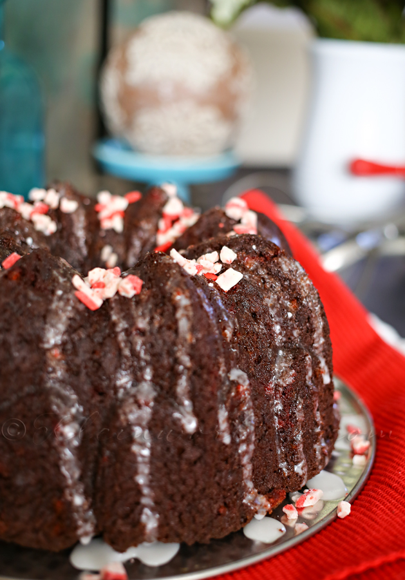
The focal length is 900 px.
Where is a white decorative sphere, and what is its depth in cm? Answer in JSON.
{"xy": [176, 86], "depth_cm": 58.3}
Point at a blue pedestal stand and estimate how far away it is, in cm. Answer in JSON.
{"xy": [163, 166], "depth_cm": 59.9}
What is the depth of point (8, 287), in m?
0.320
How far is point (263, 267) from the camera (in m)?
0.363
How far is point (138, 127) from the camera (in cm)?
60.7
